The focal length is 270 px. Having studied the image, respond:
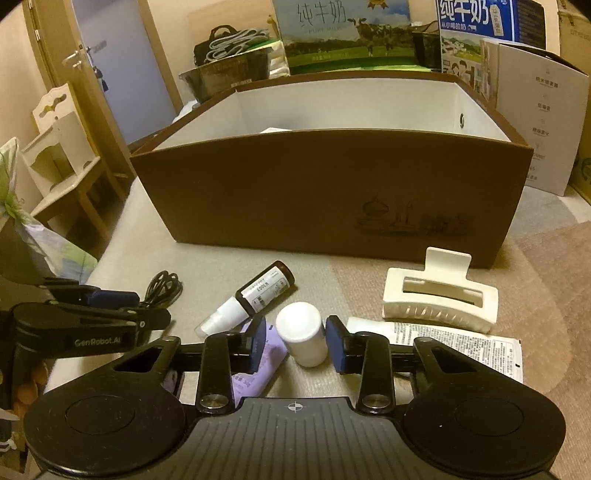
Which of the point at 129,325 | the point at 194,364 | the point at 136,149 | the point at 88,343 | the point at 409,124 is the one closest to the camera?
the point at 194,364

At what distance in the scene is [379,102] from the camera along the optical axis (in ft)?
1.107

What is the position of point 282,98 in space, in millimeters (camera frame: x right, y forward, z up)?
(-19, 375, 240)

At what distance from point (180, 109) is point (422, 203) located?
1.784m

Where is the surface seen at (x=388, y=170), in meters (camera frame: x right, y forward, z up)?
(0.061, 0.168, 0.056)

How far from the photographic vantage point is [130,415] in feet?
0.150

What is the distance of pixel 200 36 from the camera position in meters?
1.136

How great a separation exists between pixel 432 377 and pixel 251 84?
44.2cm

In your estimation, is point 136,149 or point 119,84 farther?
point 136,149

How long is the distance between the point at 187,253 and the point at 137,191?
272 millimetres

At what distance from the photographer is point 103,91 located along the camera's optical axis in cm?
94.6

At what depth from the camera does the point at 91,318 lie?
13.7cm

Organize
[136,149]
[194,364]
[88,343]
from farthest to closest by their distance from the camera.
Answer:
[136,149]
[88,343]
[194,364]

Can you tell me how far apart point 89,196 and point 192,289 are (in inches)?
54.42

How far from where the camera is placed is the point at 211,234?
275 mm

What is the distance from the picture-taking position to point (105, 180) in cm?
127.3

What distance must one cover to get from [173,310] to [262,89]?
1.119 feet

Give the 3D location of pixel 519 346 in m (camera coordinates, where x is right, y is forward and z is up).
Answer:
(0.168, 0.148, -0.068)

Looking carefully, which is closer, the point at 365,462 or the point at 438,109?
the point at 365,462

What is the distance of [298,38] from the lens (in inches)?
16.08

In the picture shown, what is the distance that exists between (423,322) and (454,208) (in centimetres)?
8.4

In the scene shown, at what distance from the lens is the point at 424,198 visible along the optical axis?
0.573 ft

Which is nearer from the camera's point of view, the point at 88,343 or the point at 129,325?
the point at 88,343
